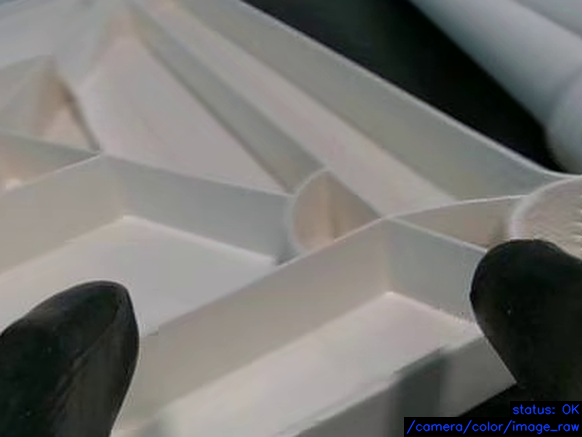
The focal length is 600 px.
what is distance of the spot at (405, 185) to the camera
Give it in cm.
23.4
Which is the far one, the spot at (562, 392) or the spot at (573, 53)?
spot at (573, 53)
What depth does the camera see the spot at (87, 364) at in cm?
7.8
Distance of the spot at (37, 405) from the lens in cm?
6.4
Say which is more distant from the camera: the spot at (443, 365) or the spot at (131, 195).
spot at (131, 195)
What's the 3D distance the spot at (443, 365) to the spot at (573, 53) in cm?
15.4
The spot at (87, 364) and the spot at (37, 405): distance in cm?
1.3
